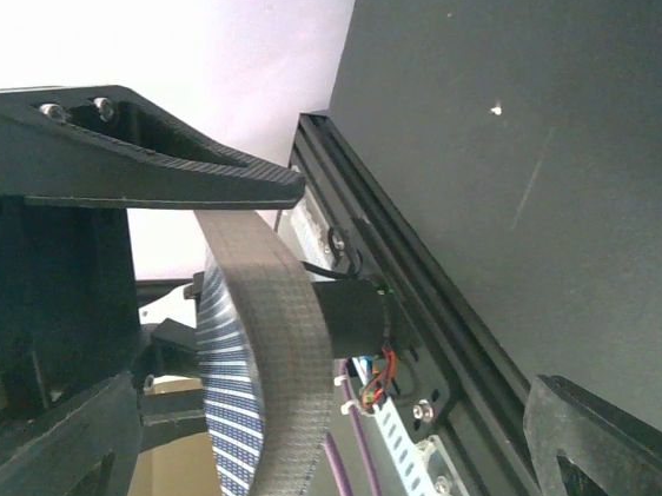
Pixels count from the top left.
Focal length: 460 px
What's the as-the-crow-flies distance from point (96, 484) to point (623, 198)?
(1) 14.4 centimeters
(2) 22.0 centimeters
(2)
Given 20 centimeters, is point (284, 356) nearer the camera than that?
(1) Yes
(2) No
(1)
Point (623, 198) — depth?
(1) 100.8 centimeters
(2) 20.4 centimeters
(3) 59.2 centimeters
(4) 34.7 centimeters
(2)
